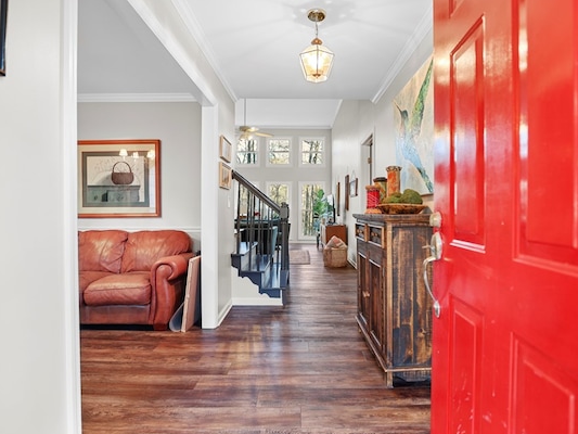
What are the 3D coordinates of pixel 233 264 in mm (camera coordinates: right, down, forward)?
(-626, 539, 3941)

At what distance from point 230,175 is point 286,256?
115cm

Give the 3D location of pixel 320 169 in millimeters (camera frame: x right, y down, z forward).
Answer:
(1020, -1510, 10730)

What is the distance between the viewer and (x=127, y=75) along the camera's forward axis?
11.9 ft

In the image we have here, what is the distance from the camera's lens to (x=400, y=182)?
10.2 feet

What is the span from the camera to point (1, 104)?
1011mm

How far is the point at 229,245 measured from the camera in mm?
4058

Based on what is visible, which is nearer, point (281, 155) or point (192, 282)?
point (192, 282)

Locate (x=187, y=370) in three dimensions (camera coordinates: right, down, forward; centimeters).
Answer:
(-74, 112, 253)

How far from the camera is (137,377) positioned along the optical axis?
8.07 feet

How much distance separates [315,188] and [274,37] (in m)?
8.16

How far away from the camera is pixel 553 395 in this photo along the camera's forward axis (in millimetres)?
611

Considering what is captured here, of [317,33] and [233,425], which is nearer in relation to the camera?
[233,425]

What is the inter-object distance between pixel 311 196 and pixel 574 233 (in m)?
10.3

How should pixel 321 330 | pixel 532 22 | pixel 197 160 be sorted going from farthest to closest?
pixel 197 160, pixel 321 330, pixel 532 22

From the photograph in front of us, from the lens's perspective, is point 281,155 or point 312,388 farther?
point 281,155

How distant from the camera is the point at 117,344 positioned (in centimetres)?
306

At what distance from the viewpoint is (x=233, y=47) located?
2937 millimetres

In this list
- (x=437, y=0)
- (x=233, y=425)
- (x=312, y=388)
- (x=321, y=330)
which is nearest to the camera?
(x=437, y=0)

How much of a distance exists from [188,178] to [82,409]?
2659 millimetres

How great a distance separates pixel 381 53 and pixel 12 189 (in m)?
2.92

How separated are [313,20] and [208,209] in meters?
1.92

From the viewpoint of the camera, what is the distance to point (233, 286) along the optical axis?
421 centimetres
